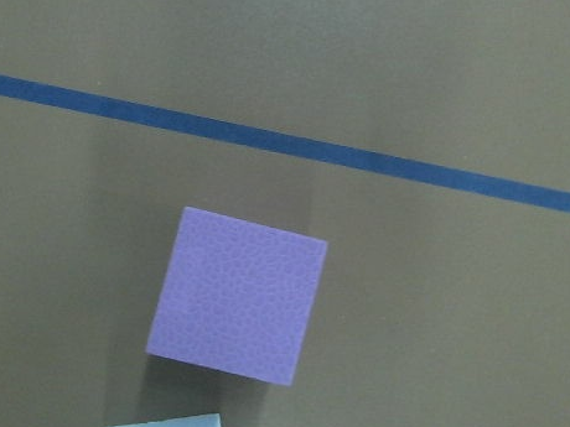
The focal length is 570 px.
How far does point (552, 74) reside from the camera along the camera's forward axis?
0.306 meters

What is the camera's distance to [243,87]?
0.290 meters

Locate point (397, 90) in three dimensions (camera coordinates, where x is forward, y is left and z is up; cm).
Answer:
(29.8, -5.7, 6.3)

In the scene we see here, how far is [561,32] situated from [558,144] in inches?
2.29

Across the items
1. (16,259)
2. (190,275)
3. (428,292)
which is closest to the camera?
(190,275)

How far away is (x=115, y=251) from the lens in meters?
0.283

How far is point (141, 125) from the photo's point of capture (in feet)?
0.933

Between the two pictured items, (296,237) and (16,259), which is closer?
(296,237)

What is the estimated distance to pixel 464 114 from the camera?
30.2 cm

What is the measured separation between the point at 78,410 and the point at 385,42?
0.798 ft

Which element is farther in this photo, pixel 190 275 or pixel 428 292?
pixel 428 292

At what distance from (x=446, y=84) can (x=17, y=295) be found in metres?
0.243

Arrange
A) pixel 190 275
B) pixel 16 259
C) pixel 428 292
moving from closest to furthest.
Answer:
pixel 190 275 → pixel 16 259 → pixel 428 292

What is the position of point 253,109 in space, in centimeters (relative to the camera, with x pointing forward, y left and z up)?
(29.0, 1.6, 5.3)

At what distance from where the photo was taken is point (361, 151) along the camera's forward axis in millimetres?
296

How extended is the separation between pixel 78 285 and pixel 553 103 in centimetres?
26.1

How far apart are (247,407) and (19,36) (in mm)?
220

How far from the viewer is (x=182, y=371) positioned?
0.937 ft

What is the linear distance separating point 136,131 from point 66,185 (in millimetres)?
44

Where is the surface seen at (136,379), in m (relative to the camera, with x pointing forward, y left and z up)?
(0.283, 0.074, -0.084)

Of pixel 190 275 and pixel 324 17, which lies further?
pixel 324 17

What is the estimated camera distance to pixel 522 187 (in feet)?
0.998

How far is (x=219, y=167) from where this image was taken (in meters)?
0.288
